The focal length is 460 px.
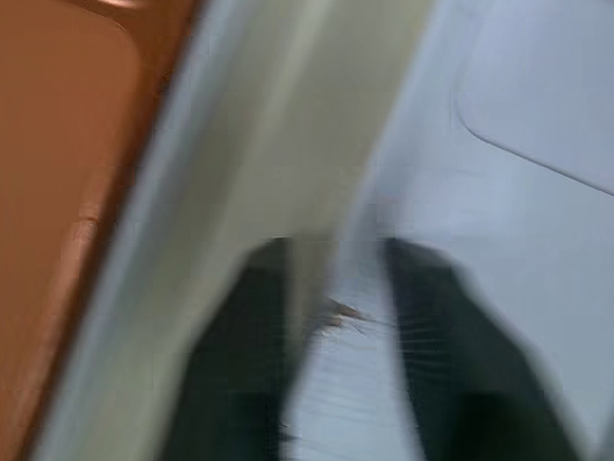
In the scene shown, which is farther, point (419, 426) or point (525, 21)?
point (525, 21)

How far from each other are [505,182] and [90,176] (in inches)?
3.61

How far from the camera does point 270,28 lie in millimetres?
108

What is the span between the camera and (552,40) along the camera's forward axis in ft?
0.355

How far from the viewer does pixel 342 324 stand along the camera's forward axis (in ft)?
0.322

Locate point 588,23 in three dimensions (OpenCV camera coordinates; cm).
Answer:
(6.7, -4.9, 10.8)

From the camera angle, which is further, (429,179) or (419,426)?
(429,179)

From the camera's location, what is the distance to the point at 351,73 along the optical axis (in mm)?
110

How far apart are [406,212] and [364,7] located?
5.1cm

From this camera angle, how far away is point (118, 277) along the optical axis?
9.0 cm

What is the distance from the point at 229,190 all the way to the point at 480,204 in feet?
0.195

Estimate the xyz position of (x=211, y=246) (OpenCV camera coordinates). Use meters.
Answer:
(-0.021, 0.003, 0.101)

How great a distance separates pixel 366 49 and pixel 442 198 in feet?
0.131

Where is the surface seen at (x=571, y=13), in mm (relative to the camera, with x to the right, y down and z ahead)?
(63, -51, 108)

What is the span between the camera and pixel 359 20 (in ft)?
0.359

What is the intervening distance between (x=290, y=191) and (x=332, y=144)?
1.4 cm

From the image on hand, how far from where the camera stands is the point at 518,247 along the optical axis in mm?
112

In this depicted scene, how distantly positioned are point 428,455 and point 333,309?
35 millimetres

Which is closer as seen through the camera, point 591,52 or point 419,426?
point 419,426

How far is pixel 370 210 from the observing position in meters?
0.101

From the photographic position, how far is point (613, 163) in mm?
111
